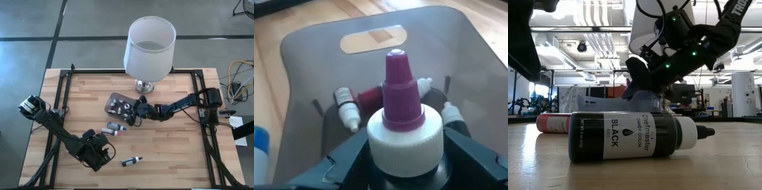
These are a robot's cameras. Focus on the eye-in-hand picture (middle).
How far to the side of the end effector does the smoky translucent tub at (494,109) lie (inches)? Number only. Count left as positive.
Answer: -3
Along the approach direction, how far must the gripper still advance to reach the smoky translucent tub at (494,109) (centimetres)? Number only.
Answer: 9
